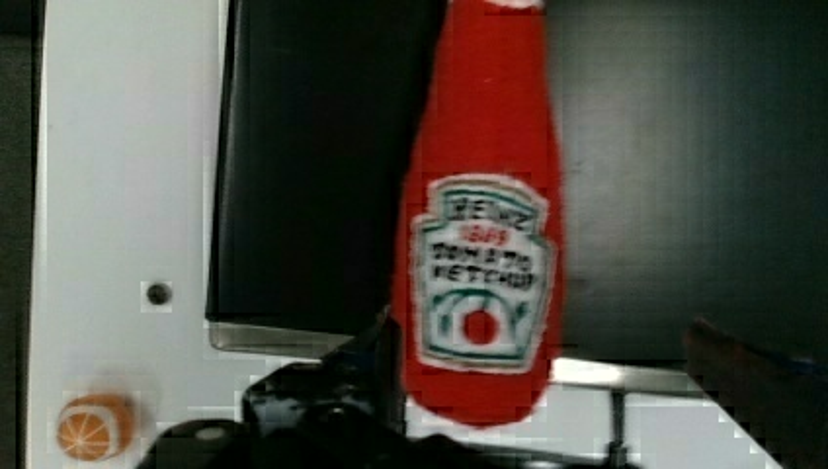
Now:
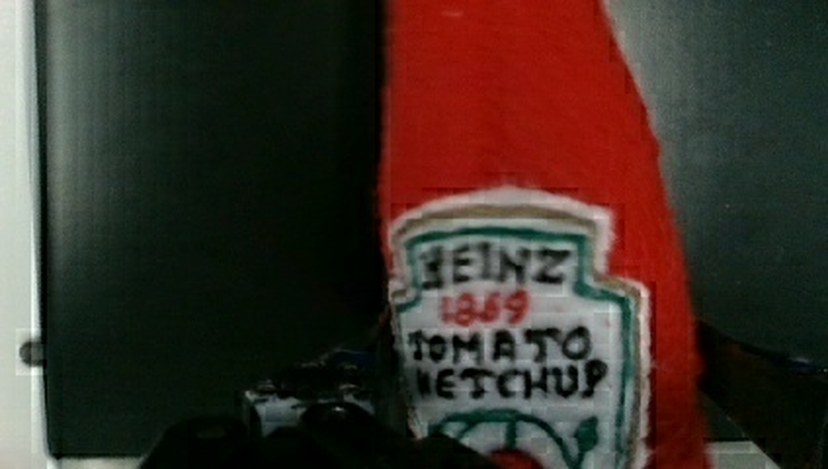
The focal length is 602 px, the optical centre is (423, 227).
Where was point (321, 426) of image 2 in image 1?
on the gripper
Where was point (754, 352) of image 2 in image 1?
on the gripper
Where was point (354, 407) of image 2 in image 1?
on the gripper
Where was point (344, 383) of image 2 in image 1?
on the gripper
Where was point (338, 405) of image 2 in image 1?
on the gripper
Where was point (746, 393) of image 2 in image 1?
on the gripper
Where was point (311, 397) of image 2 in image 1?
on the gripper
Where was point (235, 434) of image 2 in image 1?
on the gripper
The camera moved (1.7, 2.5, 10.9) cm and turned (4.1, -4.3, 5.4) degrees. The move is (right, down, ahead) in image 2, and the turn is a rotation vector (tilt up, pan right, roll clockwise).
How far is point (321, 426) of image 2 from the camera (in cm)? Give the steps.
In image 1: it moves with the camera, so can't triangulate
Estimated depth: about 10.0 cm
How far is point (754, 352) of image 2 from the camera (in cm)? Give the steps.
In image 1: it moves with the camera, so can't triangulate
Estimated depth: about 14.0 cm
